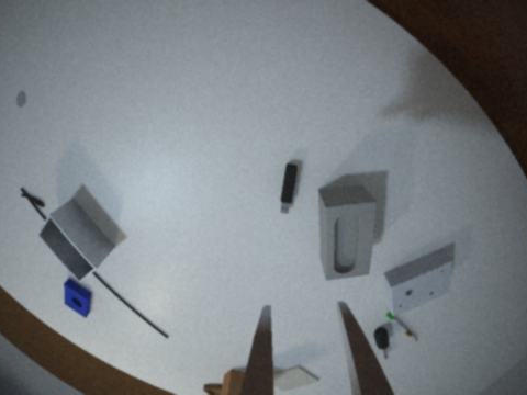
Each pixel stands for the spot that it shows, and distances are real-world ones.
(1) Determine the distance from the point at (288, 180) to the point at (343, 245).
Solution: 84 millimetres
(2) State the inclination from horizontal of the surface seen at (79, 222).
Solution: 90°
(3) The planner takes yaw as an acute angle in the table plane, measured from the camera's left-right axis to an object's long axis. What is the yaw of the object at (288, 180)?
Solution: 83°
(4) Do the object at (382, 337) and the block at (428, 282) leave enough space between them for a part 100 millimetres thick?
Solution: no
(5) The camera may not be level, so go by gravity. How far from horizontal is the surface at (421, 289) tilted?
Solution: 0°
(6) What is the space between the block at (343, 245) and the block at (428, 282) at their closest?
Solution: 55 millimetres
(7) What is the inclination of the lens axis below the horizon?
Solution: 66°
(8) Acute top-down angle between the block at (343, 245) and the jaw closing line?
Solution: 82°
